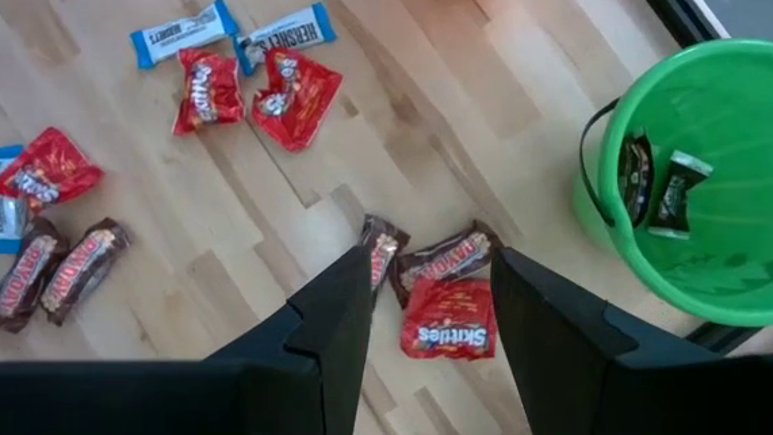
The distance from the gripper fingertips to the green basket near (x=715, y=186) is what, in inches? Leave out the unit. 13.8
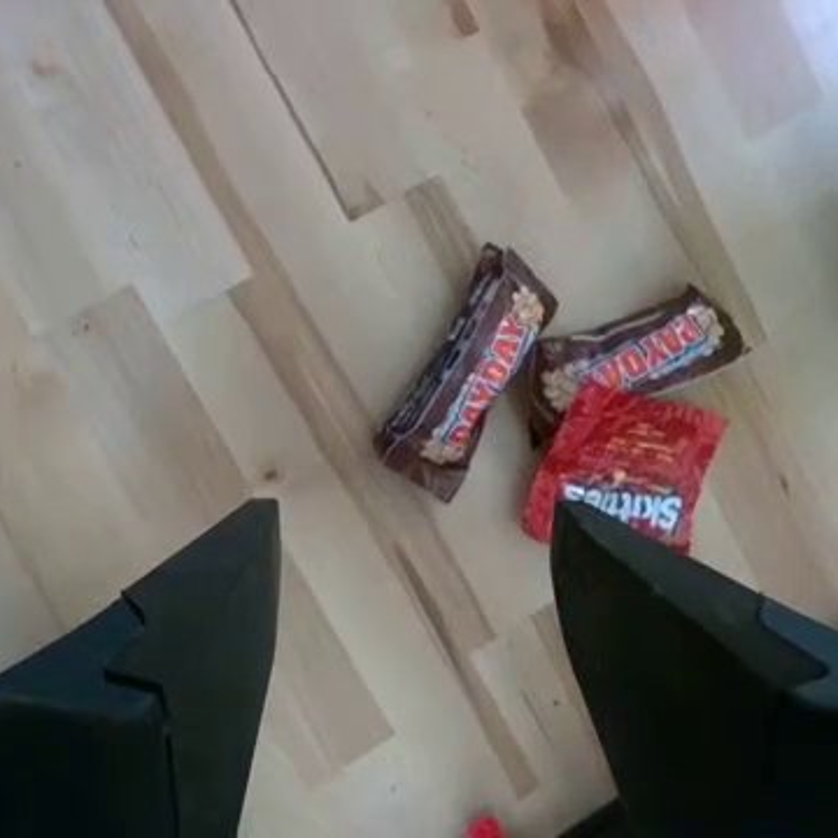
The distance from the gripper fingertips to the red packet near (x=625, y=466) is what, in inches? Leave out the unit. 9.1
